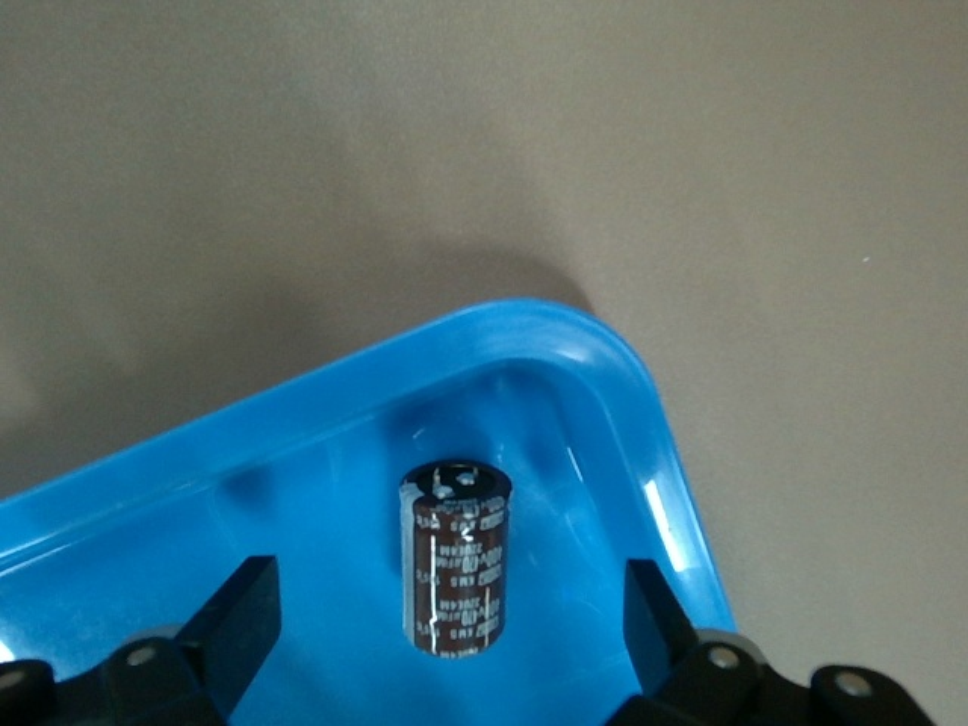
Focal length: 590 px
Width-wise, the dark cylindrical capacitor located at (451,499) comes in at 2.7 cm.
